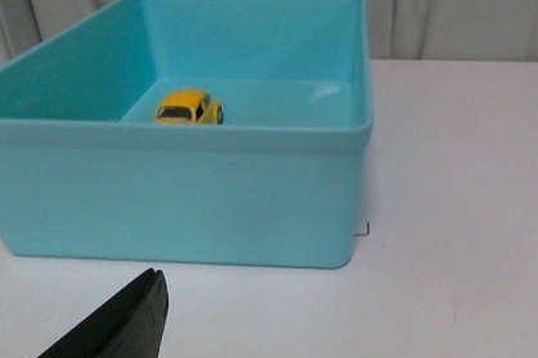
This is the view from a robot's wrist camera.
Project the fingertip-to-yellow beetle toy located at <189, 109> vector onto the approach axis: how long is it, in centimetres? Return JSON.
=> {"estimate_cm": 34.7}
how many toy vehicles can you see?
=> One
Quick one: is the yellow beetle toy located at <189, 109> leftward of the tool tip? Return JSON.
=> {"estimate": true}
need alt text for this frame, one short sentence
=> A yellow toy car sits inside a teal plastic bin on a white surface.
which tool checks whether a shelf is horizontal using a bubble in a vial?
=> A spirit level
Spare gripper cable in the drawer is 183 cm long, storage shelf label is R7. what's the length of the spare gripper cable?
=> The spare gripper cable is 183 cm long.
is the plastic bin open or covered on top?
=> Open on top
